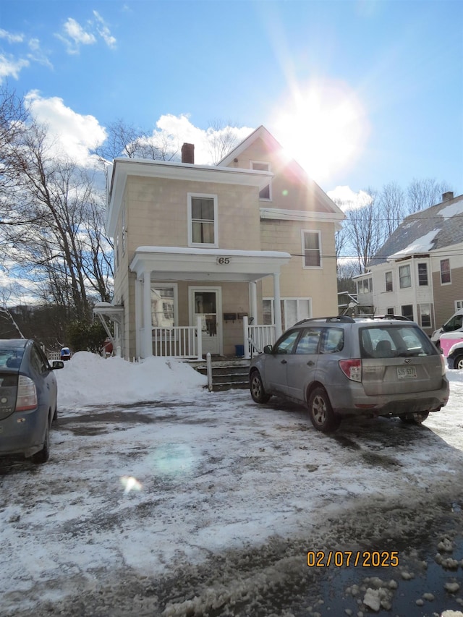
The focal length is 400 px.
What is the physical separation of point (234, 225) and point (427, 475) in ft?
36.2

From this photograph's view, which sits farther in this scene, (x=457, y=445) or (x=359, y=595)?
(x=457, y=445)

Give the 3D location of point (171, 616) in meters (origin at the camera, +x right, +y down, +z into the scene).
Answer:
(-0.32, 1.65, 2.16)

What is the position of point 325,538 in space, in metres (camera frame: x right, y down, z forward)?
(0.68, 1.67, 2.93)

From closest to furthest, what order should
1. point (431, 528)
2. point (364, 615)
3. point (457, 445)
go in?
point (364, 615) → point (431, 528) → point (457, 445)

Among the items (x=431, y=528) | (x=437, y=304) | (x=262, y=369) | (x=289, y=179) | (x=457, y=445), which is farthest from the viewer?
(x=437, y=304)

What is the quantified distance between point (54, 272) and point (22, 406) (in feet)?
95.6

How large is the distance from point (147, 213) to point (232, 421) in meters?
8.49

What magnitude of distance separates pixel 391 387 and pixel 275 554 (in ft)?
10.2

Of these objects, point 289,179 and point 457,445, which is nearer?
point 457,445

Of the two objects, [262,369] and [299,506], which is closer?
[299,506]

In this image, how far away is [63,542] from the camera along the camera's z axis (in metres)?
2.95

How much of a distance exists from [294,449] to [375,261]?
30849mm

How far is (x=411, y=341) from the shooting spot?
556cm

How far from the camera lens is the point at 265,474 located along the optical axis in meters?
4.18

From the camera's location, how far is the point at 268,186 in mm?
16672

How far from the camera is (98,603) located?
89.7 inches

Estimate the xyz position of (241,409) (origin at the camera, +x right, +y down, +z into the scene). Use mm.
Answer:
(184, 1905, 7598)

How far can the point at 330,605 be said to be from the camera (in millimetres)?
2242

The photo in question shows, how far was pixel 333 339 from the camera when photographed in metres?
5.84

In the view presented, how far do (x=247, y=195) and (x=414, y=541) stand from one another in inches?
497

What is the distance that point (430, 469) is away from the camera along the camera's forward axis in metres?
4.27

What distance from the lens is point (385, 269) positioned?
32125mm
